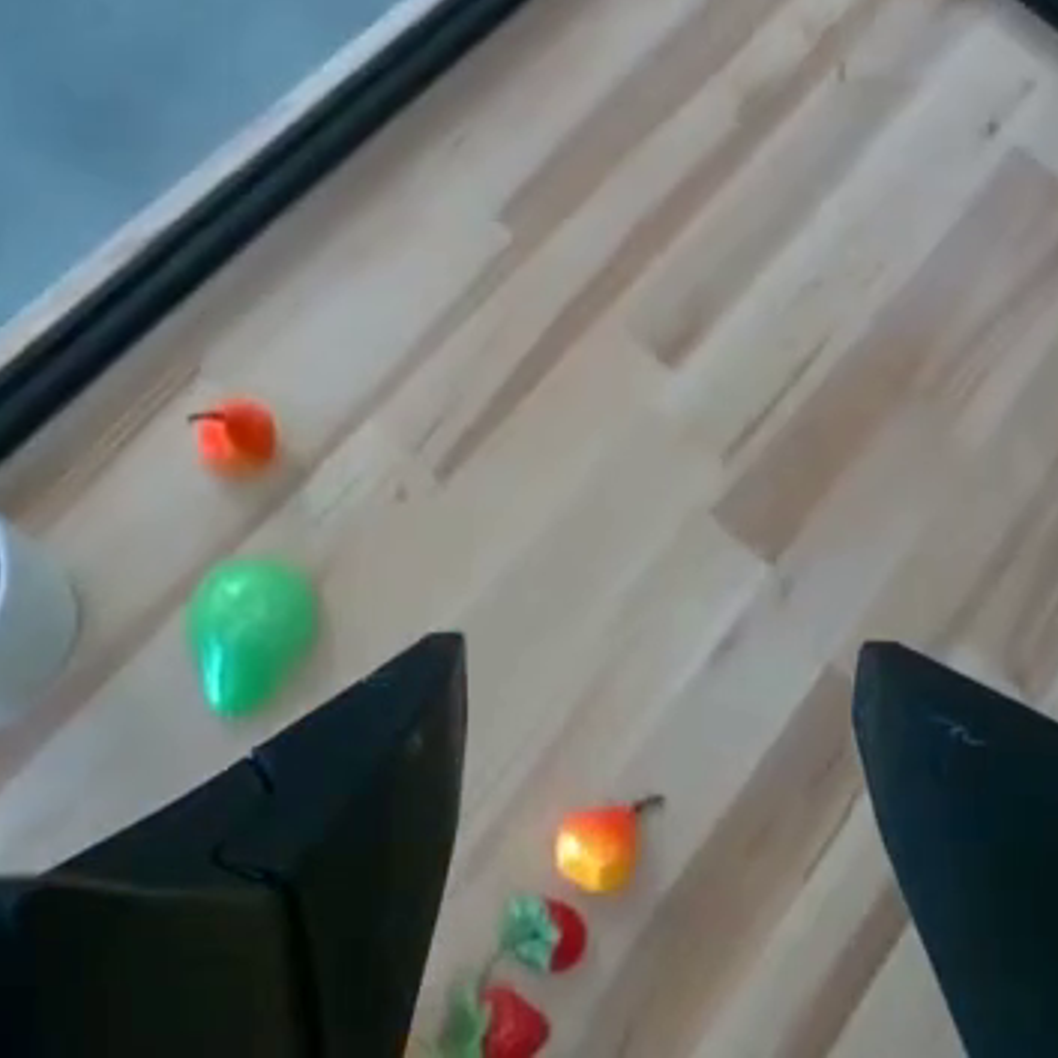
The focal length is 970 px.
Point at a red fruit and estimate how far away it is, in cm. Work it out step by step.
Position in the image: (540, 933)
Edges: (501, 926), (586, 943)
Span in the image = √((586 - 501)² + (943 - 926)²) = 87 px
True span ≈ 3.3 cm
Distance = focal length · true span / span in the image = 970 · 3.3 / 87 = 36.8 cm
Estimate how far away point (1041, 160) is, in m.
0.53
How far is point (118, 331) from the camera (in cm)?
40.6
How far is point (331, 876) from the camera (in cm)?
6.5
